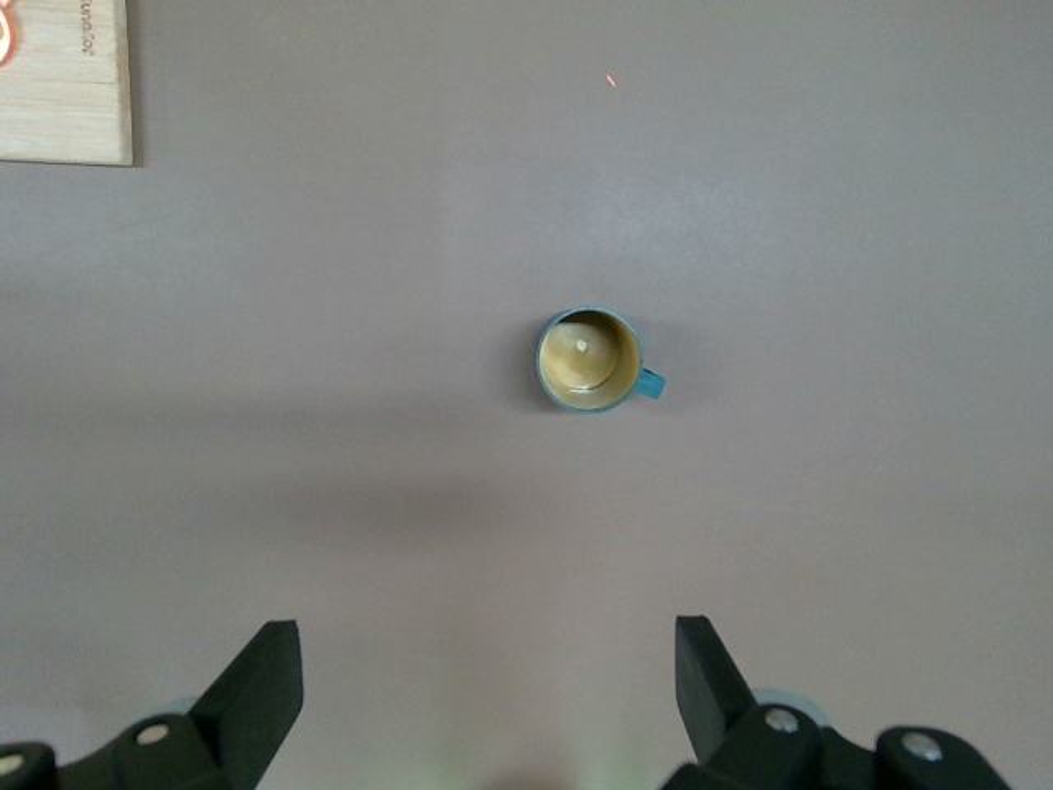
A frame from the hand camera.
If this photo were mirrored left to right, would the part of the board near column 63, row 73 end up on the right half?
Yes
Which vertical line of a 3x3 composition grid lies closer to the board near column 63, row 73: left or right?
Left
